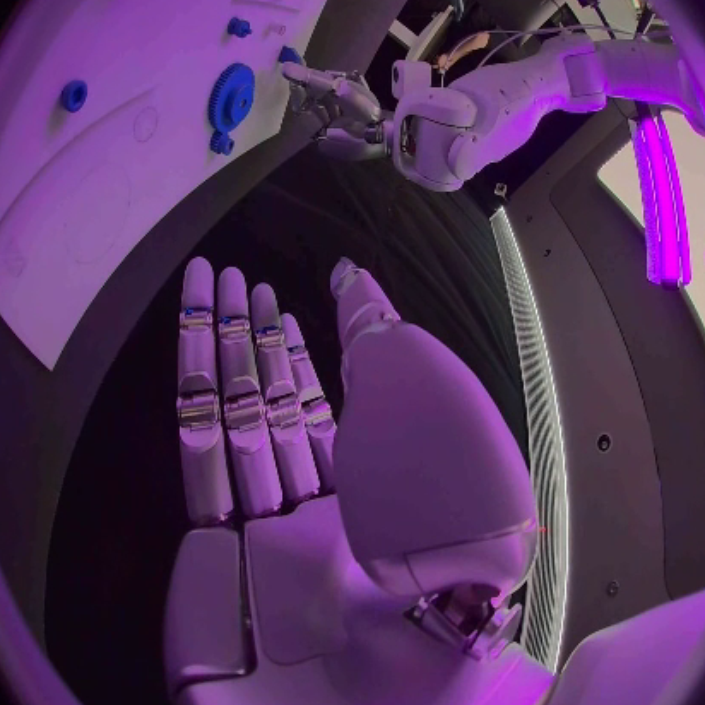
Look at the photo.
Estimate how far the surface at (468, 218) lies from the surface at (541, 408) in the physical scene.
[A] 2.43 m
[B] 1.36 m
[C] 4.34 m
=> B
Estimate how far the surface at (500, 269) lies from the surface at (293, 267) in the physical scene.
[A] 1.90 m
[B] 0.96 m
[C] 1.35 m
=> A
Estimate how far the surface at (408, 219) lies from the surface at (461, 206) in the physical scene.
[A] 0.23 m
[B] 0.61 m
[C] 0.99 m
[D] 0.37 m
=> C
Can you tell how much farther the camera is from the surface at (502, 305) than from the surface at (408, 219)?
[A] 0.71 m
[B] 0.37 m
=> B
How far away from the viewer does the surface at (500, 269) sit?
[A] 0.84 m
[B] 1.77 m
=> B
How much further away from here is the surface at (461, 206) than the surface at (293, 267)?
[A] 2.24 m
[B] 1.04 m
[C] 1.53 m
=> B
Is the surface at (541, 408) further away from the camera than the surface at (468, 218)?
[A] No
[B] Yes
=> A
